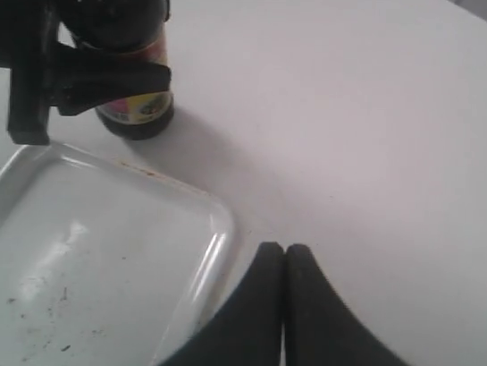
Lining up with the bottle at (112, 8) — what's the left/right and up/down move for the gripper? The lateral and vertical move bringing the gripper in line with the bottle at (112, 8) is 9.8 centimeters left and 6.5 centimeters up.
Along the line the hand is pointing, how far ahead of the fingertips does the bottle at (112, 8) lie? The forward offset of the bottle at (112, 8) from the gripper's fingertips along the approach axis is 17.3 centimeters.
